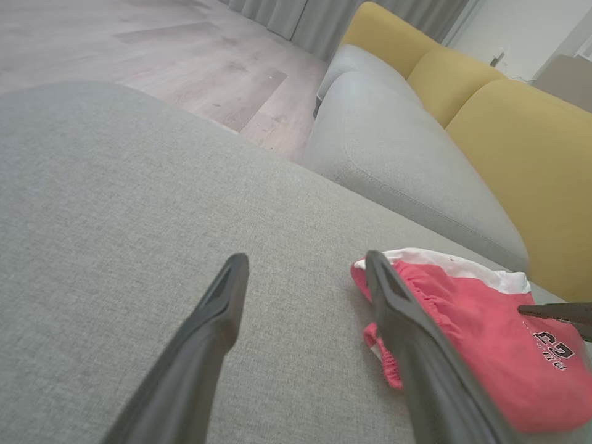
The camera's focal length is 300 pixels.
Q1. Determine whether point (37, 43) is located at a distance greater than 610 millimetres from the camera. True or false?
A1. true

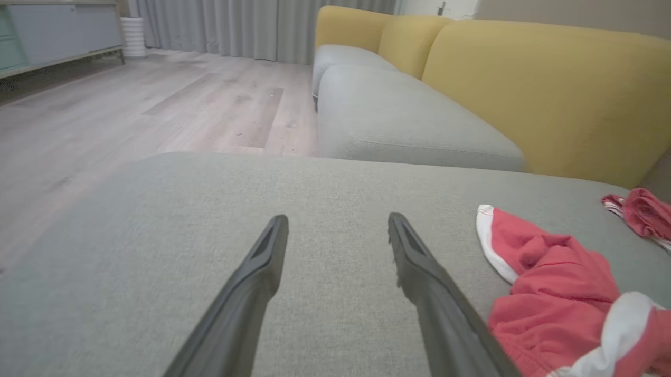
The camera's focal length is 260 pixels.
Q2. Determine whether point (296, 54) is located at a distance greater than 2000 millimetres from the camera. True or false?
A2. true

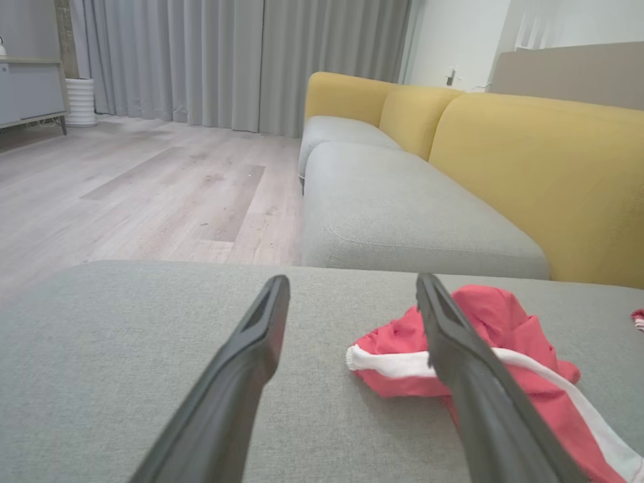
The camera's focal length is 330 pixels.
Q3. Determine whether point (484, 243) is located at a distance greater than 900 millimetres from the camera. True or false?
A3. false

